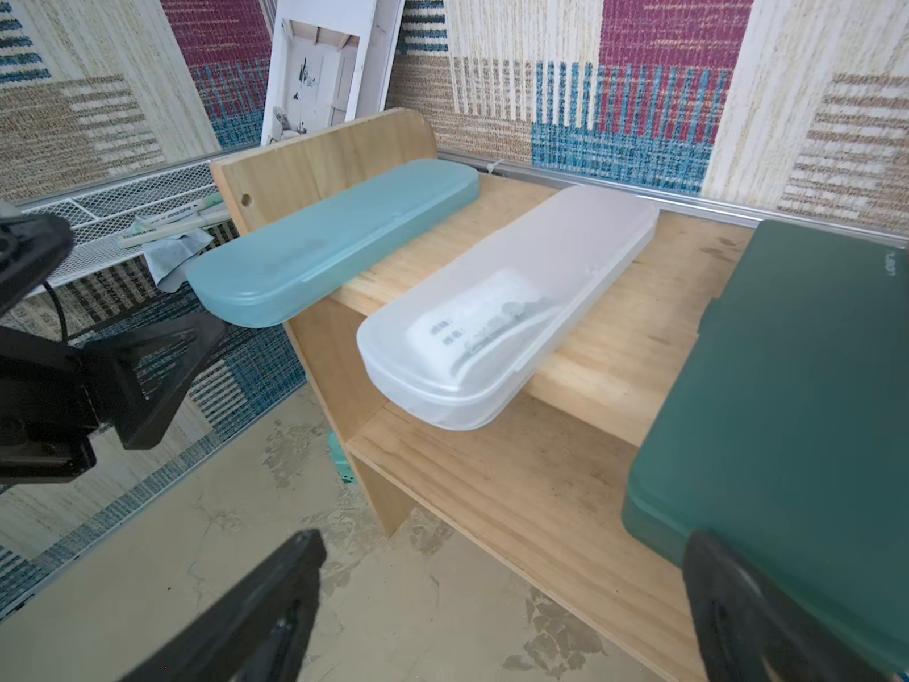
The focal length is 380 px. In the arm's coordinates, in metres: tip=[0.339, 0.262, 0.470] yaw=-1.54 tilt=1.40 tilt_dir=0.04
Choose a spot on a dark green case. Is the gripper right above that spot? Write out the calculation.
Dark green case: at (791, 414)
Where the gripper would land: (505, 556)
Offset right in the picture: about 0.093 m
Offset up in the picture: about 0.041 m
Picture right, in the arm's axes = (cos(yaw), sin(yaw)) = (cos(-1.54), sin(-1.54)) = (0.031, -1.000)
Picture up, in the arm's axes = (-sin(yaw), cos(yaw)) = (1.000, 0.031)
Move = offset right * picture right + offset up * picture up = 0.093 * (0.031, -1.000) + 0.041 * (1.000, 0.031) = (0.044, -0.092) m
New position = tip + move = (0.339, 0.262) + (0.044, -0.092) = (0.383, 0.170) m
Distance to move = sqrt(0.044^2 + (-0.092)^2) = 0.102 m
Lined up (within 0.02 m)? 0.102 >= 0.02, so no
